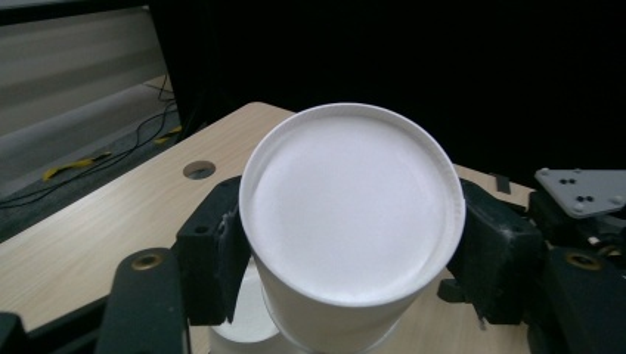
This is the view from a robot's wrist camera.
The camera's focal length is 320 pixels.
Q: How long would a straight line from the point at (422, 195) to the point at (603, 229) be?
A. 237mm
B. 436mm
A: A
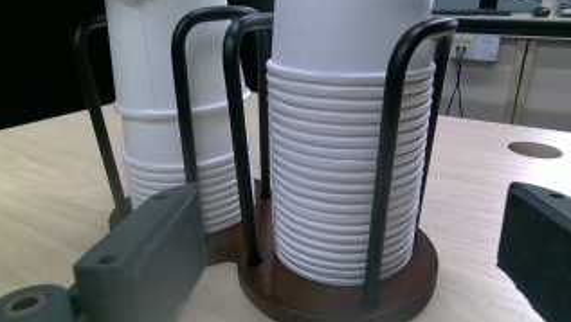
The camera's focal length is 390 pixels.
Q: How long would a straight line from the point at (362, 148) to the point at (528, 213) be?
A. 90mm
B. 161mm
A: A
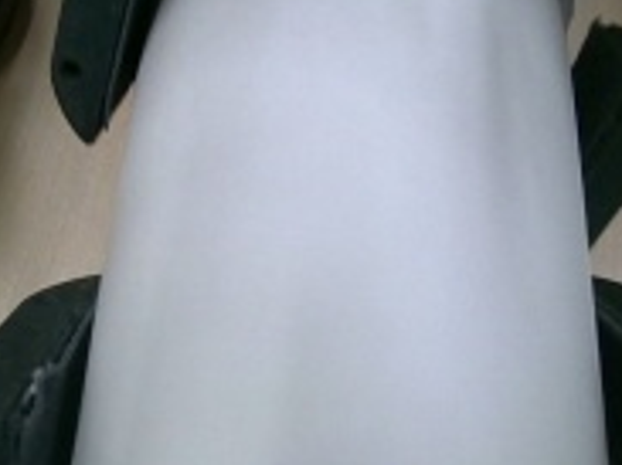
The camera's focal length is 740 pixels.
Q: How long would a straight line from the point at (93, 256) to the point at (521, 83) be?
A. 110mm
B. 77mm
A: A
